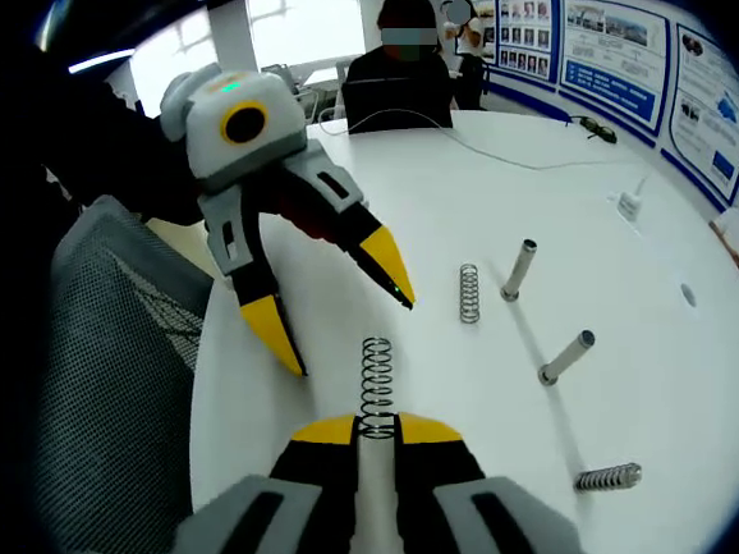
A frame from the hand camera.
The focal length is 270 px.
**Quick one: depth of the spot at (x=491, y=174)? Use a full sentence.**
The spot at (x=491, y=174) is at a depth of 35.2 cm.

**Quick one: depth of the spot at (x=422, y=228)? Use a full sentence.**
The spot at (x=422, y=228) is at a depth of 27.7 cm.

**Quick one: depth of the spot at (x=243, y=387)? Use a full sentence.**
The spot at (x=243, y=387) is at a depth of 17.8 cm.

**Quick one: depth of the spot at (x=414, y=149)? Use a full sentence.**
The spot at (x=414, y=149) is at a depth of 42.9 cm.

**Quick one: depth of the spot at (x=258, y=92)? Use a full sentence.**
The spot at (x=258, y=92) is at a depth of 10.7 cm.

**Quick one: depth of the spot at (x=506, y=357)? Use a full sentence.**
The spot at (x=506, y=357) is at a depth of 17.3 cm.

